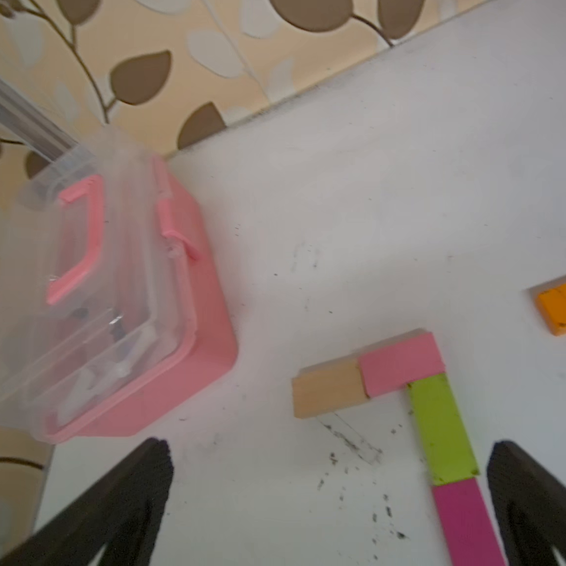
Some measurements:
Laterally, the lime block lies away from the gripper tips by 7.3 centimeters to the right.
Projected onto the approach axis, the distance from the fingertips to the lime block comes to 8.6 centimeters.
